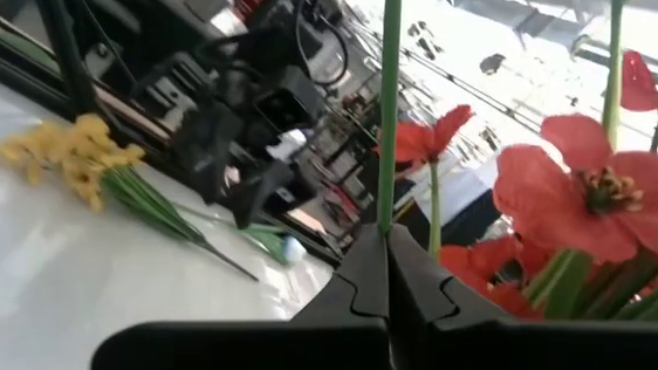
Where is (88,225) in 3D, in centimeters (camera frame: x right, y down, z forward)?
(-23.2, 3.9, 37.4)

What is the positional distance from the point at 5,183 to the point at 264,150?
0.735ft

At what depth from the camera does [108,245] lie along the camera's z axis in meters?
0.37

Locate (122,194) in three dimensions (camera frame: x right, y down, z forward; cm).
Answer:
(-22.0, 1.1, 41.3)

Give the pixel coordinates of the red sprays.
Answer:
(576,184)

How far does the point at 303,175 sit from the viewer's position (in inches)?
15.32

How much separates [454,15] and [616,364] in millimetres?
5270

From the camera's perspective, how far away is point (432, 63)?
15.589ft

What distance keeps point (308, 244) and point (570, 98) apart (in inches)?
174.72

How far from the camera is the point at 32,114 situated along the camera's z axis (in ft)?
1.43

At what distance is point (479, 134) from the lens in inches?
177.08

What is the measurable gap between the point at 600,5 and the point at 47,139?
14.948ft

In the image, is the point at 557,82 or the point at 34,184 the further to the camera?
the point at 557,82

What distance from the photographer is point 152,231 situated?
0.44 meters

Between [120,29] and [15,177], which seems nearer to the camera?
[15,177]

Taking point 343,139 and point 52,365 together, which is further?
point 343,139

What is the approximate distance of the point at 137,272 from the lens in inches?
14.78

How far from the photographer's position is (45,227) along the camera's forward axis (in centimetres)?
33.5
